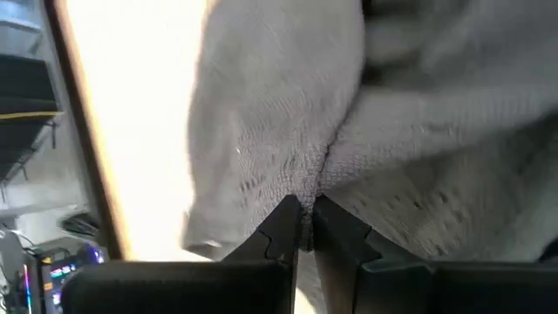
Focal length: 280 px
So how far away from us is point (500, 109) in this picture? 10.1 centimetres
What's the camera's distance to point (18, 120)? 248.1 centimetres
Tell me whether point (41, 81) is closer to the camera than point (338, 214). Yes or no? no
Camera distance of point (133, 151)? 31.0 centimetres
Estimate the distance from the camera to point (123, 233). 34.4 centimetres
What is the depth value of point (72, 243)? 202.5 centimetres
Next, the distance between point (41, 81) and point (18, 120). 69.7 centimetres
